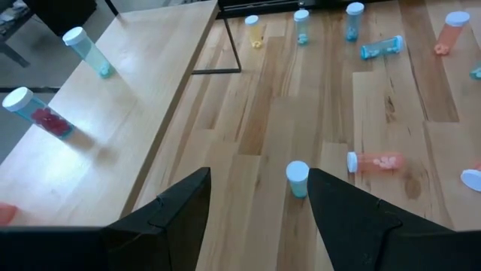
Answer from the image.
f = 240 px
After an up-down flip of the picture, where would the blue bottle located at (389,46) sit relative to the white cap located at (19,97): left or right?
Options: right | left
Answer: right
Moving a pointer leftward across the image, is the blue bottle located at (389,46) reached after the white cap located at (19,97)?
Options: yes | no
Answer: no
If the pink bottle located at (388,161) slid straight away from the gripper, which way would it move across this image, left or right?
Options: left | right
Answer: right
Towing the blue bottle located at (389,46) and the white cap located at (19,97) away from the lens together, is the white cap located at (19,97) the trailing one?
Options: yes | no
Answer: yes
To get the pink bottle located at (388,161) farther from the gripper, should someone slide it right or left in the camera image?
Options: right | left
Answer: right
